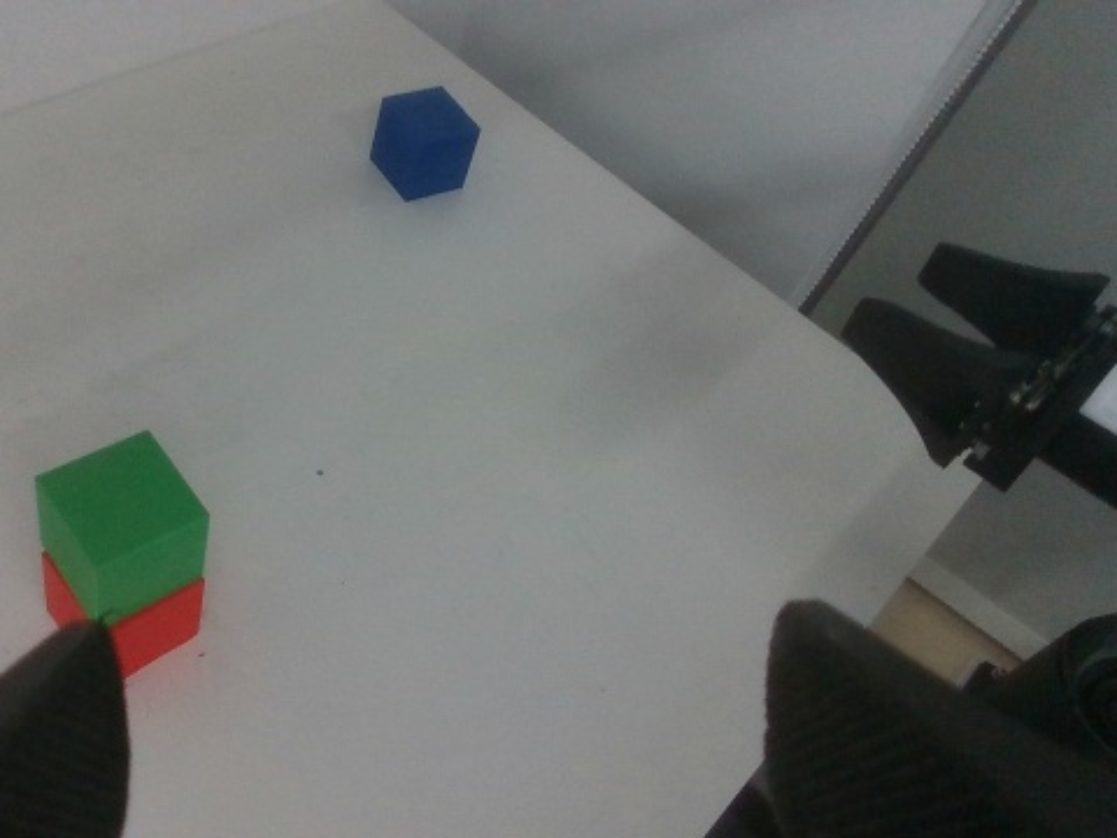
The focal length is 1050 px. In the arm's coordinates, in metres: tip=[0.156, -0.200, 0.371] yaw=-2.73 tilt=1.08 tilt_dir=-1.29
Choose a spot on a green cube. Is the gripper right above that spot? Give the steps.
Green cube: pixel (122, 515)
Where the gripper would land: below the image
Gap right in the image ≈ -0.063 m
Gap up in the image ≈ 0.183 m
Image right, in the arm's axes = (cos(yaw), sin(yaw)) = (cos(-2.73), sin(-2.73)) = (-0.916, -0.400)
Image up, in the arm's axes = (-sin(yaw), cos(yaw)) = (0.400, -0.916)
Move = gap right * image right + gap up * image up = -0.063 * (-0.916, -0.400) + 0.183 * (0.400, -0.916) = (0.131, -0.142) m
Goal = tip + move = (0.156, -0.200) + (0.131, -0.142) = (0.287, -0.342) m
Distance to move = sqrt(0.131^2 + (-0.142)^2) = 0.193 m
Lined up (within 0.02 m)? 0.193 >= 0.02, so no
